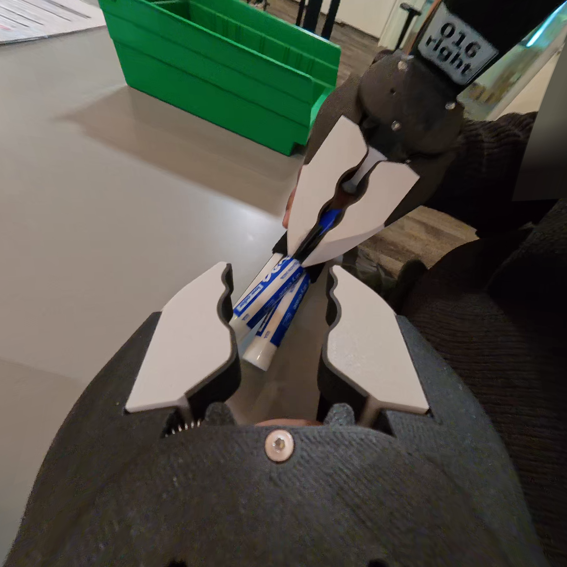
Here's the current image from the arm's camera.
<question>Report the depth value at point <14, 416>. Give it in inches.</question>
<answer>Looks like 5.3 in.</answer>
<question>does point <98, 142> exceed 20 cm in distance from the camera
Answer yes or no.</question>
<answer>yes</answer>
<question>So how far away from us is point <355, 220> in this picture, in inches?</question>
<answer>It's about 5.7 in away.</answer>
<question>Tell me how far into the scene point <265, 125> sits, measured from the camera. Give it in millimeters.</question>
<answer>That's 335 mm.</answer>
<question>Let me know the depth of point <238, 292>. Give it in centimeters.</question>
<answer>Point <238, 292> sits about 21.5 cm away.</answer>
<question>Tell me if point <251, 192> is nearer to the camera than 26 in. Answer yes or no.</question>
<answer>yes</answer>
